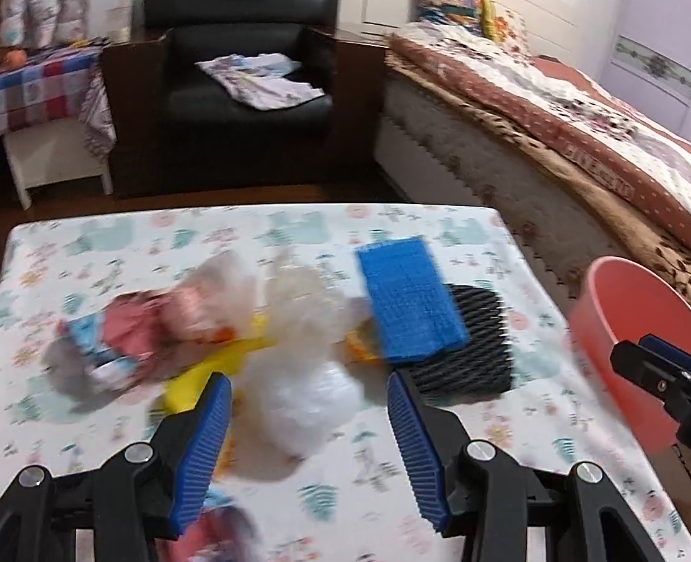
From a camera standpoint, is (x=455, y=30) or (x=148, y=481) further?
(x=455, y=30)

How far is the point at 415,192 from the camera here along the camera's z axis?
1.172 metres

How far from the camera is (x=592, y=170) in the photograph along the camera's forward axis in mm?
625

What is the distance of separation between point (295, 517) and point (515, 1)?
8.025 feet

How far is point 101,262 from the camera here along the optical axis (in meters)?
0.274

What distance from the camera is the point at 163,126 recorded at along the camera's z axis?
39.59 inches

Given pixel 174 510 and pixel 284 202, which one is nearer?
pixel 174 510

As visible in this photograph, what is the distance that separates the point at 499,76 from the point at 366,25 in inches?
35.36

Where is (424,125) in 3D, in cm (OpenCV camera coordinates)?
(24.2, -45.9, 105.7)

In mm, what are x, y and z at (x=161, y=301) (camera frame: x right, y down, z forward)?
(-116, 13, 222)

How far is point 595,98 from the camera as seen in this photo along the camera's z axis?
1398 mm

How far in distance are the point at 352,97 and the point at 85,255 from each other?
1095 mm

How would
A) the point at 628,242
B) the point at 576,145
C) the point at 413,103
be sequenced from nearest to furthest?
the point at 628,242 → the point at 576,145 → the point at 413,103

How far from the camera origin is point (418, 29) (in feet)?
4.153

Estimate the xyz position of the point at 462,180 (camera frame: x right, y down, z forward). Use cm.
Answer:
(31.1, -26.3, 95.3)

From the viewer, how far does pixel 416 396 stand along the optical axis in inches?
4.07

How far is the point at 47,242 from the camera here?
0.270 metres

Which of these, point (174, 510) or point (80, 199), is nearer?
point (174, 510)

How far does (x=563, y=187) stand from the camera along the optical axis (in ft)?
2.139

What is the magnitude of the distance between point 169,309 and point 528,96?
3.179 feet

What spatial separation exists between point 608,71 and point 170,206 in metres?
3.221

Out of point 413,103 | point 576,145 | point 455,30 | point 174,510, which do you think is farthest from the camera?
point 455,30

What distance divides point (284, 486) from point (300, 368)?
69mm
